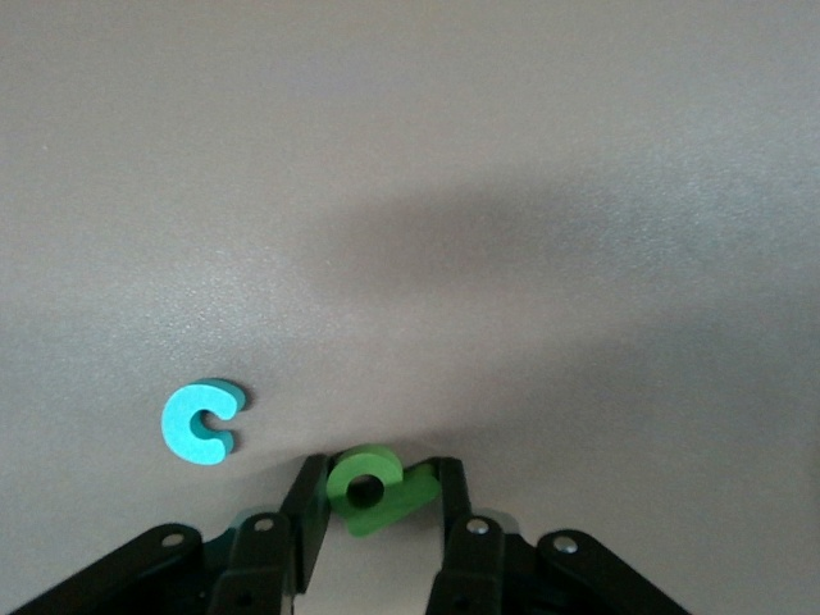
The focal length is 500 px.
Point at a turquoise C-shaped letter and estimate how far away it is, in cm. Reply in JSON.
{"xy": [195, 442], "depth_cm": 14.8}
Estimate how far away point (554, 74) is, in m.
0.15
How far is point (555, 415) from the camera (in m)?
0.16
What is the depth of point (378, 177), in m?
0.15
